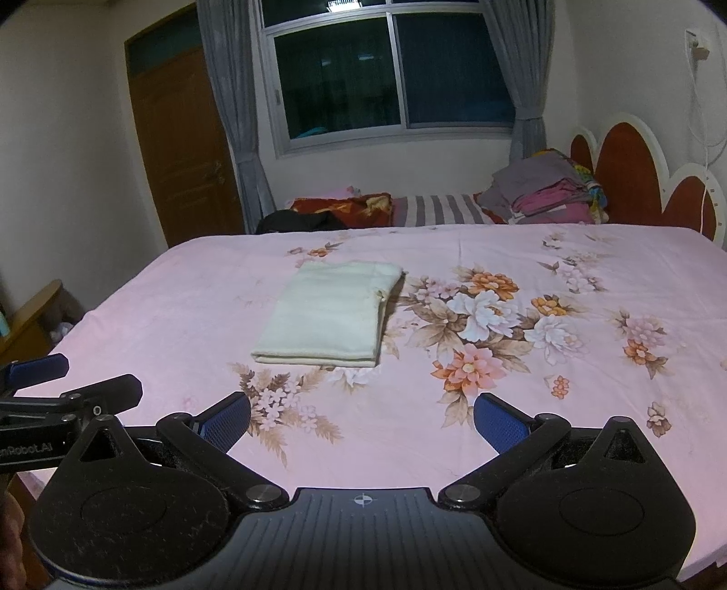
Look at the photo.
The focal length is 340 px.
front-most of the surface at (615, 156), the surface at (550, 85)	surface at (615, 156)
nearer to lens (the surface at (117, 217) / the surface at (440, 299))	surface at (440, 299)
the surface at (276, 108) camera depth (metres)	2.03
depth reading for the surface at (126, 249) (metres)	2.29
sensor-to-surface at (206, 132) distance (metres)	2.08
